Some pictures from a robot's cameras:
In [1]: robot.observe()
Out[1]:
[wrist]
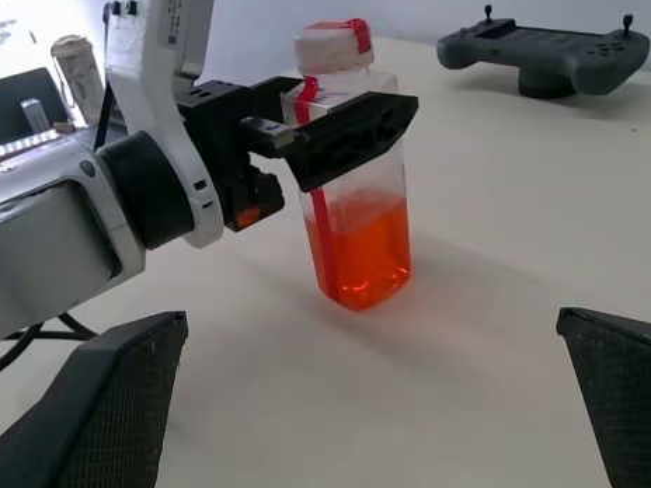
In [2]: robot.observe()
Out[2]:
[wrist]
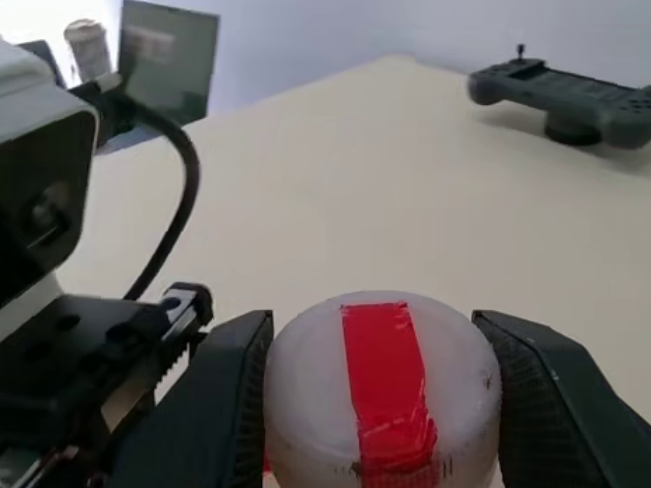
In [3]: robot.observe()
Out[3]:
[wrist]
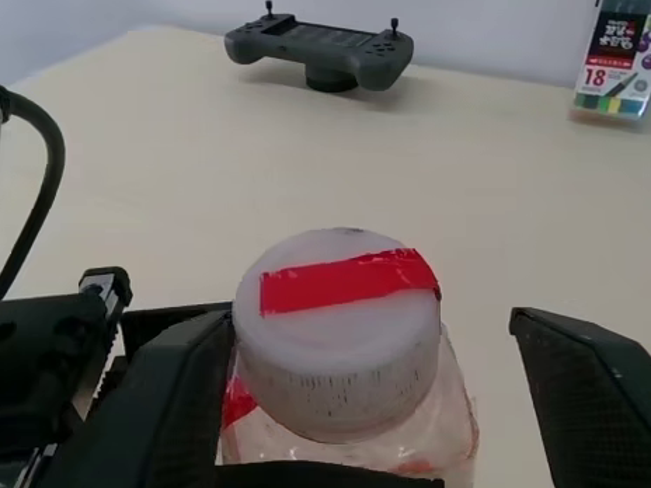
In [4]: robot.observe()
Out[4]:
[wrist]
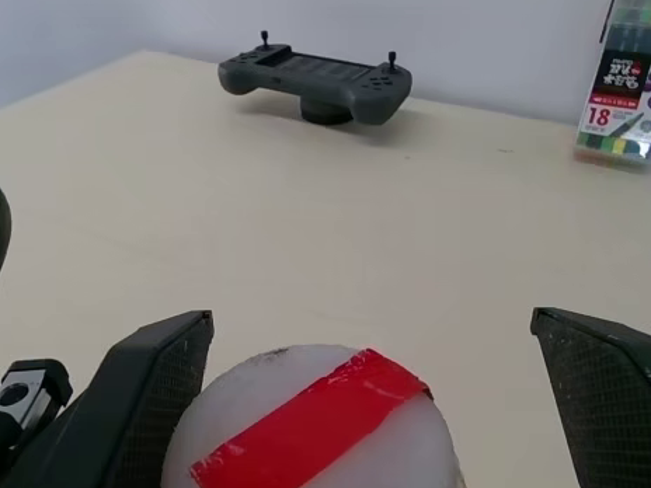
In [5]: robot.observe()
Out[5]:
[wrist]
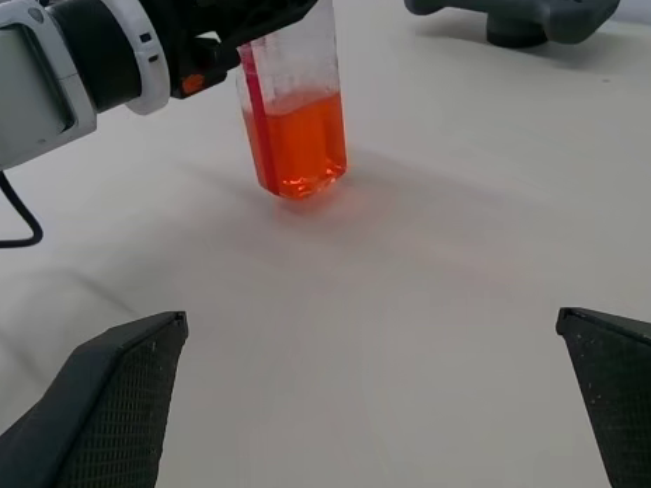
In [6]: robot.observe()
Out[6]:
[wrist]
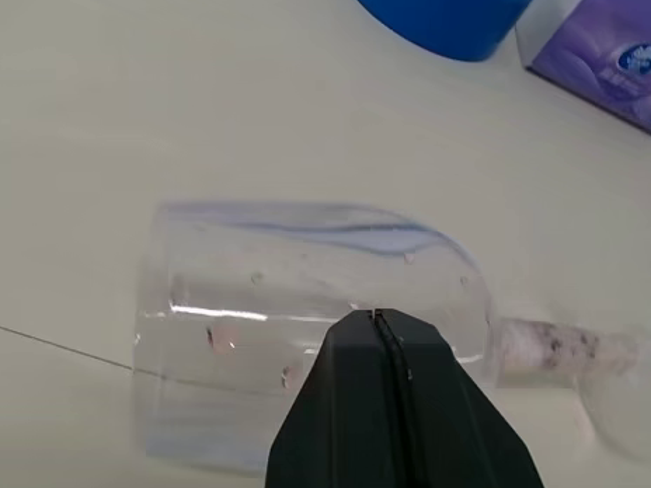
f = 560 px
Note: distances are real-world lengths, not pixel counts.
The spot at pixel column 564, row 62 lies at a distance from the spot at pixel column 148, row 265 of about 32.7 cm.
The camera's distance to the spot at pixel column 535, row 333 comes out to 20.2 cm.
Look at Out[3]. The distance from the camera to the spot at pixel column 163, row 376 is 7.3 cm.
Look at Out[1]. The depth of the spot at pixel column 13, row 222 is 19.5 cm.
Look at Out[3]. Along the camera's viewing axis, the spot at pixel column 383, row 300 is 10.0 cm out.
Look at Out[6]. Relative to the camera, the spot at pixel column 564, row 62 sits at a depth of 37.8 cm.
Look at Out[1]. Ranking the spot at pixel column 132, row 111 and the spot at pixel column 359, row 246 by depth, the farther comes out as the spot at pixel column 359, row 246.
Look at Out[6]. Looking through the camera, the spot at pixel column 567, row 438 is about 19.2 cm away.
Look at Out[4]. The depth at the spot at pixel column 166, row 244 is 41.6 cm.
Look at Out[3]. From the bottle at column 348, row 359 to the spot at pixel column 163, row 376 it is 3.1 cm.
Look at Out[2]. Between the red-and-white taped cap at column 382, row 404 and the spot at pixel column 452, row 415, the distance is 1.0 cm.
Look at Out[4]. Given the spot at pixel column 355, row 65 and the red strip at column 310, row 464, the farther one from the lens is the spot at pixel column 355, row 65.
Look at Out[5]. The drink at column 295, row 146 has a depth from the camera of 34.6 cm.
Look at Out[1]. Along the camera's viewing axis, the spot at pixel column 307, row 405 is 27.6 cm out.
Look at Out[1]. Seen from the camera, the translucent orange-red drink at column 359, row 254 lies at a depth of 31.1 cm.
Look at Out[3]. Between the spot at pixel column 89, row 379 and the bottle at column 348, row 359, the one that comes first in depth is the bottle at column 348, row 359.
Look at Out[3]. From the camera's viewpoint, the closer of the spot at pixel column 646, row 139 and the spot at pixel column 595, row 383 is the spot at pixel column 595, row 383.
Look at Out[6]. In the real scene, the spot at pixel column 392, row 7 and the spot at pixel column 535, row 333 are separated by 22.4 cm, point to point.
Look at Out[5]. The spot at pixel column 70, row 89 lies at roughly 24.1 cm from the camera.
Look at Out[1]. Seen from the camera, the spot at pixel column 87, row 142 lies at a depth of 23.1 cm.
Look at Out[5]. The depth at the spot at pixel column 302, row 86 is 32.8 cm.
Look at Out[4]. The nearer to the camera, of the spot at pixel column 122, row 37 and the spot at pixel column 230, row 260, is the spot at pixel column 230, row 260.
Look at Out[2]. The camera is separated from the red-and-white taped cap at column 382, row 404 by 7.7 cm.
